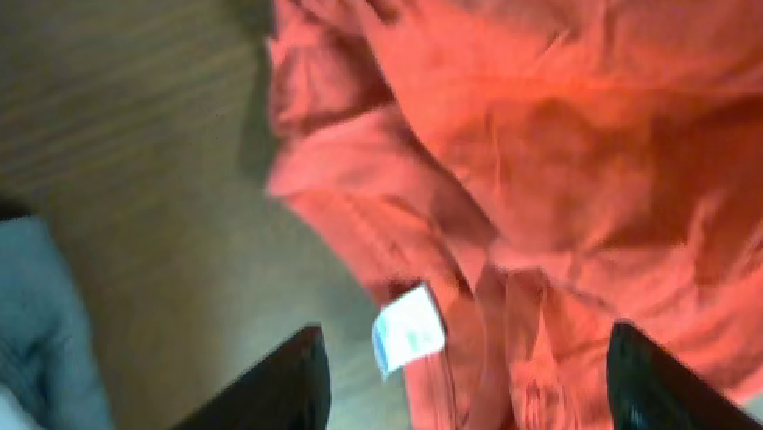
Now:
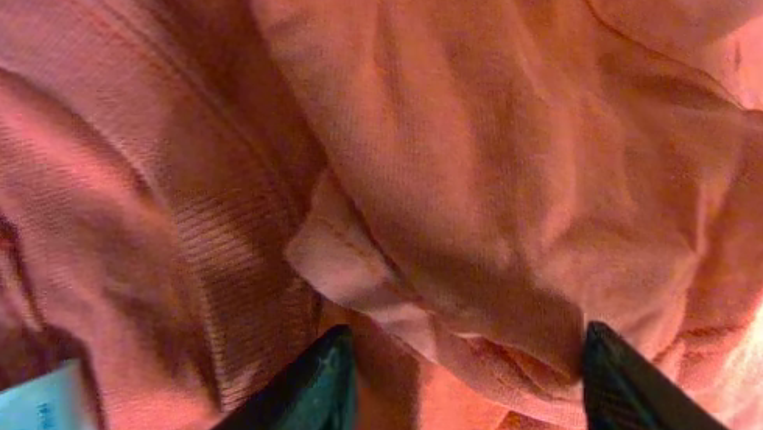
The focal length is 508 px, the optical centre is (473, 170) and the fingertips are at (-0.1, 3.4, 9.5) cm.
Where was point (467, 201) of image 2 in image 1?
[545, 236]
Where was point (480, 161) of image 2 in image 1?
[556, 212]
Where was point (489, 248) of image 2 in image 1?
[557, 255]
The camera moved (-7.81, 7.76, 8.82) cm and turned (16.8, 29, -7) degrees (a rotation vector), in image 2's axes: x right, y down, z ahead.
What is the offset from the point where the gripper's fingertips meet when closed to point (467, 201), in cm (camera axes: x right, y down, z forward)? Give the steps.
Match in image 1: (545, 236)
Lens distortion: small
Corrected for the turn = (545, 236) rotated by (-16.8, -29, 7) degrees = (250, 404)
Shift in x = 250 - 467 = -217 px
Pixels from centre = 250 - 473 = -223 px
Depth = (focal length * move right - pixels from centre * move ahead) / shift = (508 * (-7.81) - (-223) * 8.82) / (-217) = (-3967.48 - (-1966.86)) / (-217) = -2000.62 / (-217) = 9.2 cm
Right of the camera = (x - centre x) * depth / focal length = (467 - 473) * 9.2 / 508 = -0.1 cm
Down from the camera = (y - centre y) * depth / focal length = (201 - 170) * 9.2 / 508 = 0.6 cm
Offset = (right, down, depth) - fingertips = (-0.1, 0.6, 9.2) - (-0.1, 3.4, 9.5) = (0.0, -2.8, -0.3) cm
Between the fingers? no
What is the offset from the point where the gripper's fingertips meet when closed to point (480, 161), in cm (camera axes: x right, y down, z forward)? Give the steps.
Match in image 1: (556, 212)
Lens distortion: small
Corrected for the turn = (556, 212) rotated by (-16.8, -29, 7) degrees = (269, 374)
Shift in y = 374 - 161 = 213 px
Pixels from centre = 374 - 170 = 204 px
Depth = (focal length * move down - pixels from centre * move ahead) / shift = (508 * 7.76 - 204 * 8.82) / 213 = (3942.08 - 1799.28) / 213 = 2142.8 / 213 = 10.1 cm
Right of the camera = (x - centre x) * depth / focal length = (480 - 473) * 10.1 / 508 = 0.1 cm
Down from the camera = (y - centre y) * depth / focal length = (161 - 170) * 10.1 / 508 = -0.2 cm
Offset = (right, down, depth) - fingertips = (0.1, -0.2, 10.1) - (-0.1, 3.4, 9.5) = (0.2, -3.6, 0.6) cm
Between the fingers? no
